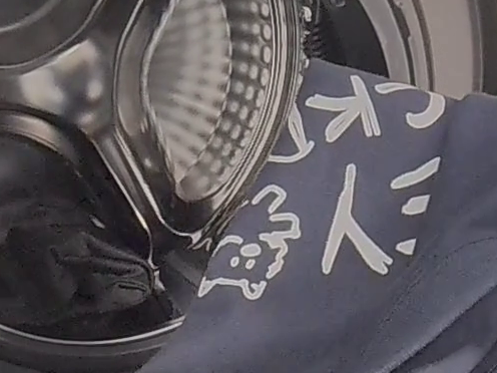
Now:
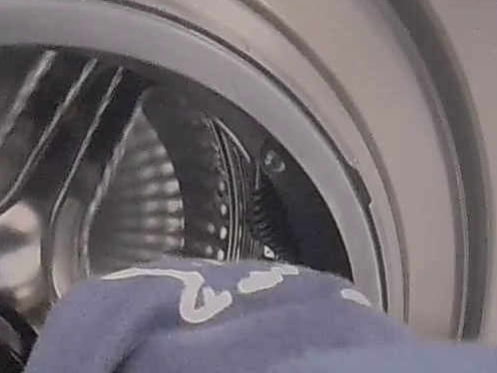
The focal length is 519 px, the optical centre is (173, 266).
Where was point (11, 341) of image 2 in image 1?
[72, 158]
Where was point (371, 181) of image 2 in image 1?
[411, 20]
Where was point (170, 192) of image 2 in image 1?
[216, 32]
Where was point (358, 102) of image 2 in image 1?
out of view
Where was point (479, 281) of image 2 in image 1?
hidden
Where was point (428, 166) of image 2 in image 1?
[455, 16]
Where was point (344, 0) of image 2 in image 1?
out of view
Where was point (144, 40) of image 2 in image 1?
out of view
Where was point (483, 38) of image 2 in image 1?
out of view
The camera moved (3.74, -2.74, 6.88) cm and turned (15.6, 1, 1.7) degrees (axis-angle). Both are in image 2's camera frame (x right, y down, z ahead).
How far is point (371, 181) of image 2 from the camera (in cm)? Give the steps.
Match in image 1: (411, 20)
Lens distortion: too large to triangulate
Depth by eye ≈ 21.1 cm
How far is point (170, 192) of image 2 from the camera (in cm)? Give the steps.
Match in image 1: (216, 32)
Lens distortion: too large to triangulate
Depth by eye ≈ 49.2 cm
